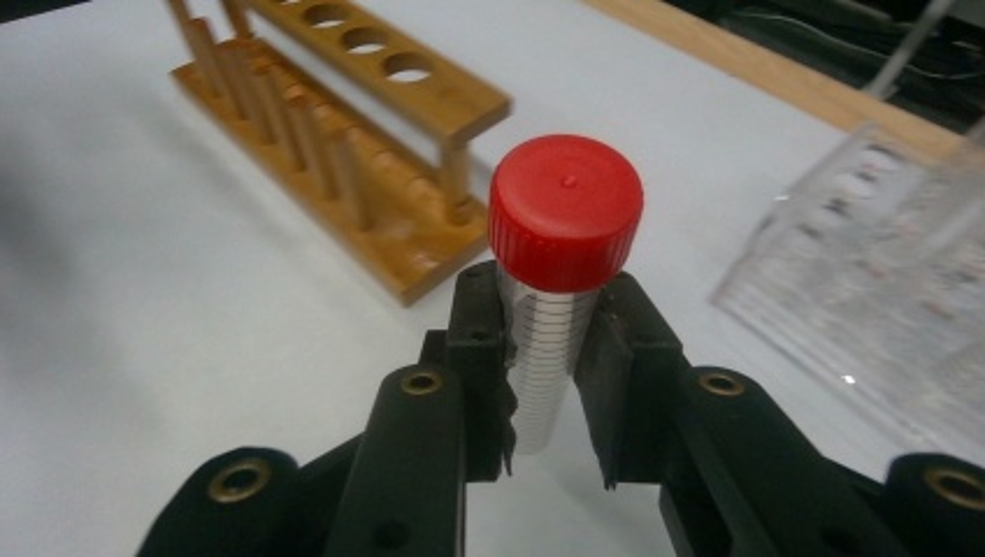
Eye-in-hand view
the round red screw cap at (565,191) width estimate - 1.9cm.
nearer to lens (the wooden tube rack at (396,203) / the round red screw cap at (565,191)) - The round red screw cap.
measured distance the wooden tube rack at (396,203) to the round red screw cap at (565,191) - 21.0cm.
